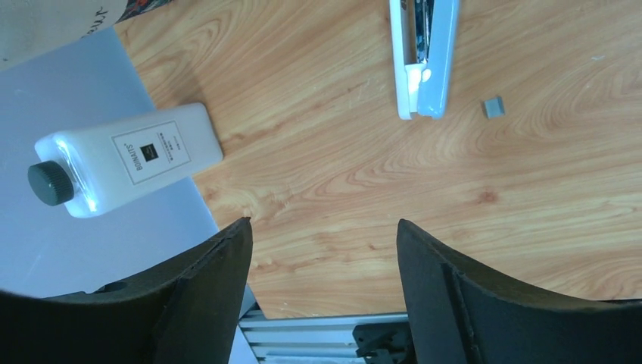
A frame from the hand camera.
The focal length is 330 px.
State whether the stapler at <428, 61> appears left or right of the gripper. Right, that's it.
What's the camera's distance to the stapler at <428, 61>? 24.5 centimetres.
